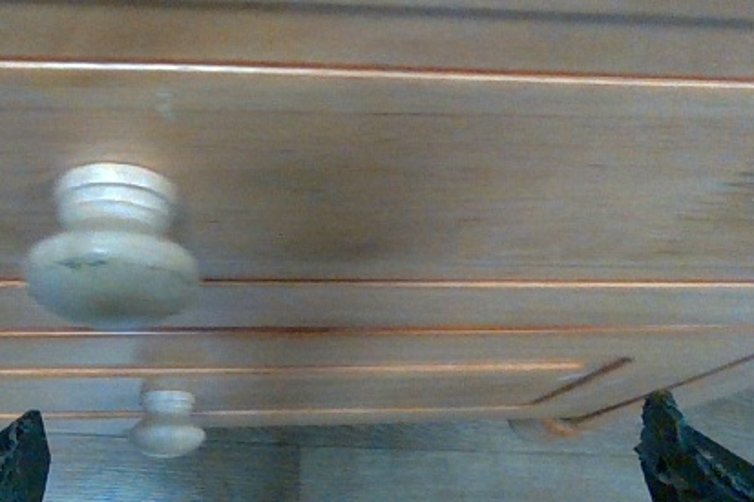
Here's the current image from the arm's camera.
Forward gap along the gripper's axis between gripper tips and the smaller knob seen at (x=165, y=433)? Roughly 4.0 in ahead of the tips.
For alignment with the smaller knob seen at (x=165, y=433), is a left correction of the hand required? Yes
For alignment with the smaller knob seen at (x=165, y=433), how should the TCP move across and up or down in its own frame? Move the gripper 1.7 in to the left and 3.7 in down.
